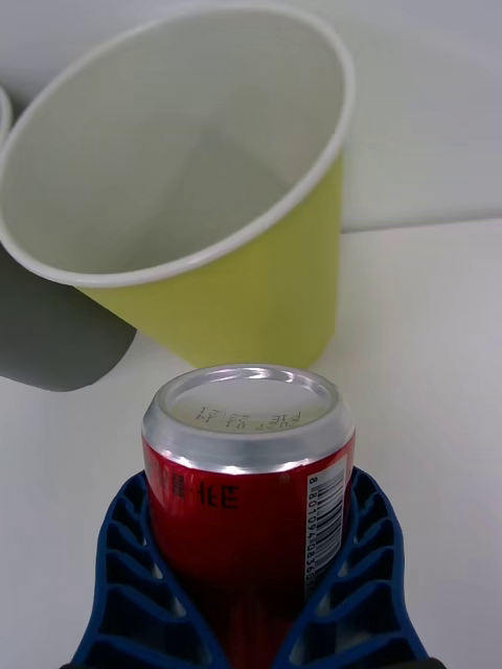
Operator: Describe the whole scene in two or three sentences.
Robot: A blue ribbed gripper holds a red and silver can with its flat end facing up. Behind it are an empty yellow-green container with a white rim and part of a dark gray container to the left. They sit on a white surface in front of a plain pale wall.
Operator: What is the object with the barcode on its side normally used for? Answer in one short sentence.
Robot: It is normally used to hold a drink.
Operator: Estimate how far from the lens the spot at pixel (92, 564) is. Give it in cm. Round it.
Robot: 35 cm
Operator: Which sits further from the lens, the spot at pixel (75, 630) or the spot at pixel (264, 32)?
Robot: The spot at pixel (75, 630)
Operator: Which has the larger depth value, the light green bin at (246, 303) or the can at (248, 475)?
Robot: The light green bin
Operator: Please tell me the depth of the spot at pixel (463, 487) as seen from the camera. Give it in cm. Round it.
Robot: 30 cm
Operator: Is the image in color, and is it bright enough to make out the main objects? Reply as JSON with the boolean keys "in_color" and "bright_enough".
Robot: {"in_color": true, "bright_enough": true}
